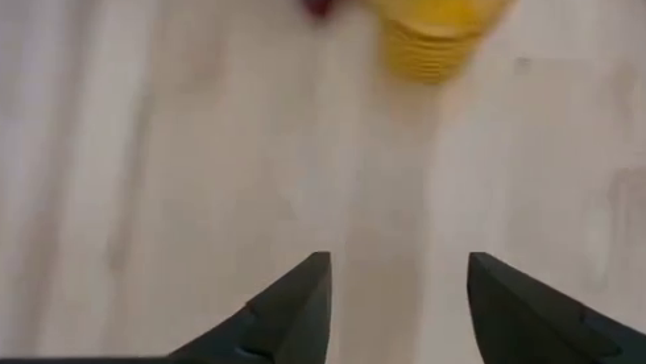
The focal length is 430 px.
Looking at this photo, is pixel <632, 131> farther from the camera than the yellow vase at pixel <443, 9>? Answer yes or no. Yes
What is the distance between the camera and pixel <299, 103>? 27.7 centimeters or so.
Distance between the yellow vase at pixel <443, 9> and pixel <299, 103> please Close to 11.5 centimeters.
What distance separates pixel <452, 326> from the camera? Around 24.2 centimeters.
Using depth, how far is pixel <601, 149> from pixel <632, 131>? My estimate is 2.2 centimeters.
Pixel <309, 243> — depth? It's roughly 26.2 centimeters from the lens.
Compute the depth of pixel <601, 149> in camera coordinates. Estimated at 24.4 centimeters.
Find which of pixel <44, 190> and pixel <471, 8> lies farther from the camera. Pixel <44, 190> is more distant.
